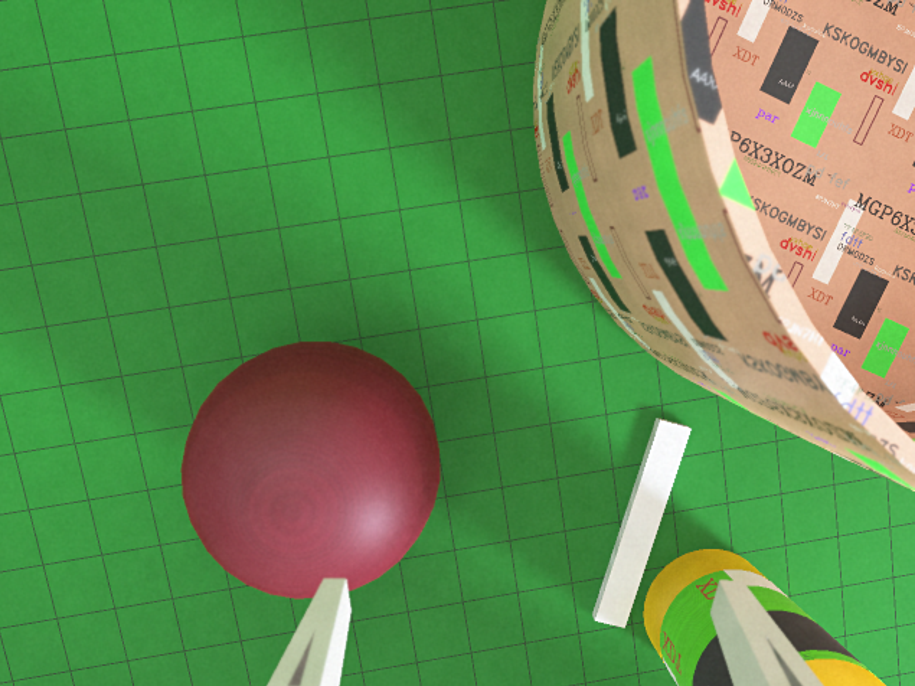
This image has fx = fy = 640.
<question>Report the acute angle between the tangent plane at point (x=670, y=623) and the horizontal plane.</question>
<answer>90 degrees.</answer>
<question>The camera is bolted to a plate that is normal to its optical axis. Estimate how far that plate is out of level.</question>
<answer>8 degrees.</answer>
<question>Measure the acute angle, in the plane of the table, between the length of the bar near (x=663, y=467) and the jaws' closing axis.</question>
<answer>74 degrees.</answer>
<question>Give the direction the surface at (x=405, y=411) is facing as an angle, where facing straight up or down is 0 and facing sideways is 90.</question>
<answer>66 degrees.</answer>
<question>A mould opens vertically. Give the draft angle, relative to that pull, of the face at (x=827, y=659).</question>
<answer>1 degree.</answer>
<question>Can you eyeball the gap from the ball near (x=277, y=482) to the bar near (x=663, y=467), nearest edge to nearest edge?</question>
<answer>7.2 centimeters.</answer>
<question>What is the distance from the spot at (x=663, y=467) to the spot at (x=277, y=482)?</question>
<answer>12.9 centimeters.</answer>
